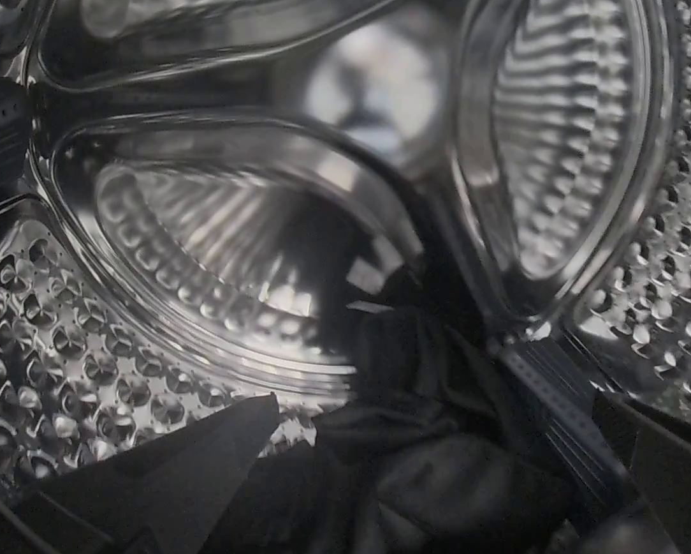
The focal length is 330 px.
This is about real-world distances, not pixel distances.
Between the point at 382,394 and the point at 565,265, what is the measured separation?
0.664ft

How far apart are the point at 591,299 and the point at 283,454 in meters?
0.28

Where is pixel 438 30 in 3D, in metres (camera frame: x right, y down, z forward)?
(0.046, -0.136, 0.147)

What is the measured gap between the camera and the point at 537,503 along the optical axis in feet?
0.49

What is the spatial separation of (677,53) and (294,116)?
302 millimetres

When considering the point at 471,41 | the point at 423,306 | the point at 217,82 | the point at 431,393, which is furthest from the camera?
the point at 423,306

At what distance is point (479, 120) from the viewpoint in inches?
6.93

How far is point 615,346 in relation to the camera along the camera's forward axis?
21.7 centimetres

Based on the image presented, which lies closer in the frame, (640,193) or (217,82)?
(217,82)

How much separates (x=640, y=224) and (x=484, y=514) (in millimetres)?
261

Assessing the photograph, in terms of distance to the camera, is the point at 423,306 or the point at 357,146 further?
the point at 423,306

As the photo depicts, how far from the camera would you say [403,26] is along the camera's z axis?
0.484 ft

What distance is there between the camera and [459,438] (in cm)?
19.2

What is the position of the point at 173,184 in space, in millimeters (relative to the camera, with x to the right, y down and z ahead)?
(-126, -61, 226)

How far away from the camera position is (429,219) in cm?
21.5

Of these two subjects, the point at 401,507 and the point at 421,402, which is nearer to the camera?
the point at 401,507

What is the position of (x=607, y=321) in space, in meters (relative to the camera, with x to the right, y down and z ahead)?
(0.224, 0.047, 0.232)

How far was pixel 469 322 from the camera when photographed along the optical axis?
0.27m

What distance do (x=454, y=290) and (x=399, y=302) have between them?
1.83 inches

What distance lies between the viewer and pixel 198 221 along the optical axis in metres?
0.24

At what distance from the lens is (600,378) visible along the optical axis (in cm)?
20.7

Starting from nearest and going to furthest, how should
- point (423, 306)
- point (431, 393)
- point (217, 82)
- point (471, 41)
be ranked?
point (471, 41)
point (217, 82)
point (431, 393)
point (423, 306)

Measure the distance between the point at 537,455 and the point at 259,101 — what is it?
27.4 centimetres
